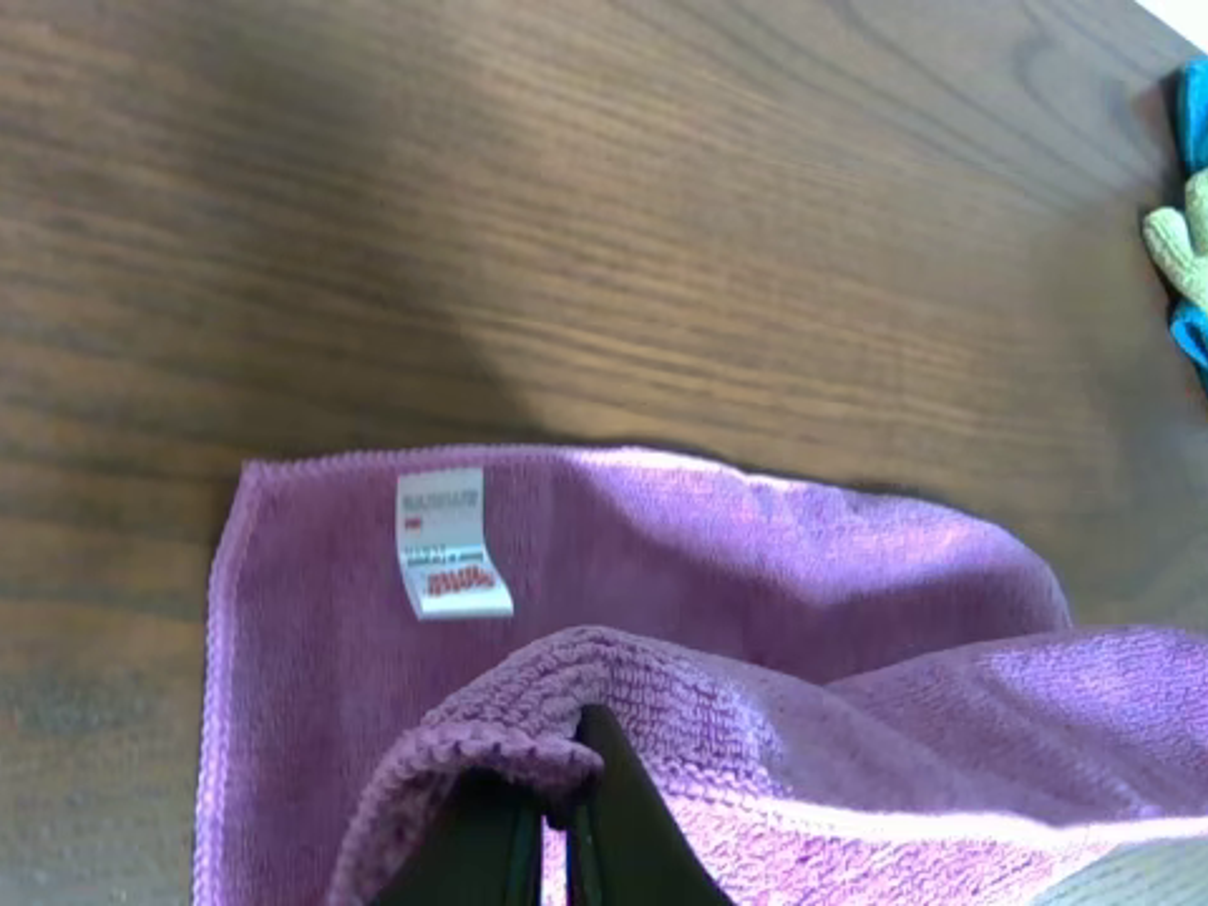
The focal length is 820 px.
The overall length of the white label works out to 33 mm.
Between the white label and the lilac cloth, the one that comes first in depth is the white label.
The white label has a width of 20 mm.
